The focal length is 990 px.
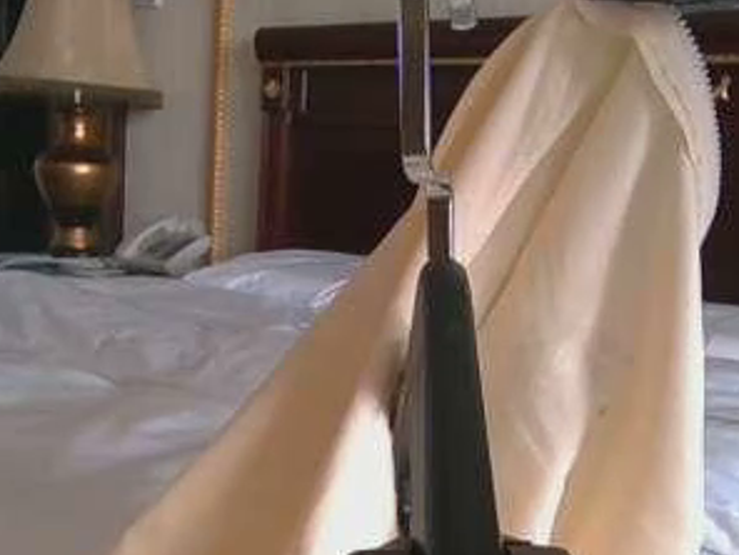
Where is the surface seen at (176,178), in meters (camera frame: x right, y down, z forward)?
(-0.522, -0.264, 2.712)

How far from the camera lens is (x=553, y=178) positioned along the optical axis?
364 millimetres

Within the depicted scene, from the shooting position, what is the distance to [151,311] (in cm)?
140.9

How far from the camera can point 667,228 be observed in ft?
1.145

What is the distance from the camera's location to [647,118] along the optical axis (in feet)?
1.182

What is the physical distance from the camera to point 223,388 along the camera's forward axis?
110.0 cm

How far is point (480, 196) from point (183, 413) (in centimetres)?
69.0

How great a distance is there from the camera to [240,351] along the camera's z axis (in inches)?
45.06

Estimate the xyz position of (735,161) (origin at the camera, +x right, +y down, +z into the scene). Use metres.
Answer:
(0.655, -0.206, 1.756)

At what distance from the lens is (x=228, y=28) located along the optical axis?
2.560 metres

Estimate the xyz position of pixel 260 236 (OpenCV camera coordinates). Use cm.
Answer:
(-26.4, -9.8, 244.2)

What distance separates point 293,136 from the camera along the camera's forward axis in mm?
2388

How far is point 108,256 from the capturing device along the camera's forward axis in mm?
2440

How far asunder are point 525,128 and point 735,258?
153.0 cm
